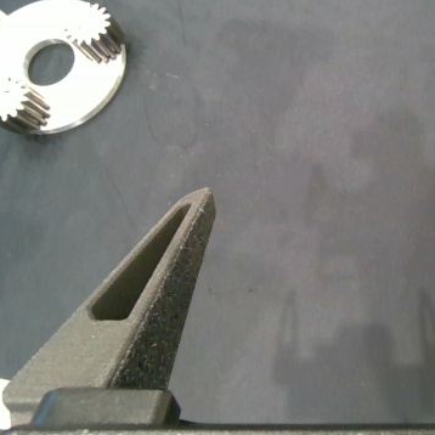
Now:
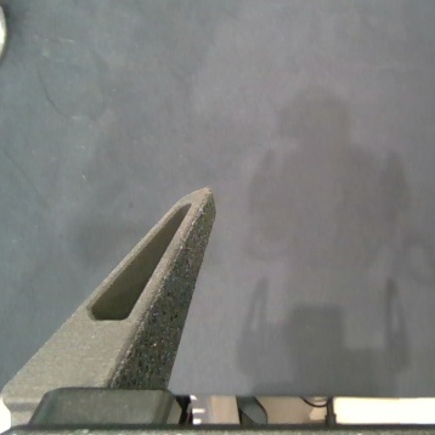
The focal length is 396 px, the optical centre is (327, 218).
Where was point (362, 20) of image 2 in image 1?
out of view
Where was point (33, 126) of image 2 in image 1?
[133, 152]
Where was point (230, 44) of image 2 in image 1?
[318, 87]
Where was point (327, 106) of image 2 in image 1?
[408, 156]
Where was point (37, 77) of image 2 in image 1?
[143, 107]
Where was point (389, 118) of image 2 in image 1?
out of view
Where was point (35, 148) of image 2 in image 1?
[132, 173]
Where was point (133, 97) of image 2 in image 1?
[222, 132]
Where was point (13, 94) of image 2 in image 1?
[122, 121]
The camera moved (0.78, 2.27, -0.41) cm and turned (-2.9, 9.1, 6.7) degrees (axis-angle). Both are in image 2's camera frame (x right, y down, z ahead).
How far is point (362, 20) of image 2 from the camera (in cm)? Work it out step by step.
Match in image 1: out of view, so can't triangulate
Depth ≈ 35.9 cm
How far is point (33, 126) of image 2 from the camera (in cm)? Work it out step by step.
Match in image 1: (133, 152)
Lens distortion: small
Corrected for the turn = (133, 152) rotated by (2.9, -9.1, -6.7) degrees = (37, 153)
Parallax in y = 153 - 126 = 27 px
Pixels from centre = 153 - 218 = -65 px
Depth = (focal length * move down - pixels from centre * move ahead) / parallax = (396 * 2.27 - (-65) * (-0.41)) / 27 = (898.92 - 26.65) / 27 = 872.27 / 27 = 32.3 cm
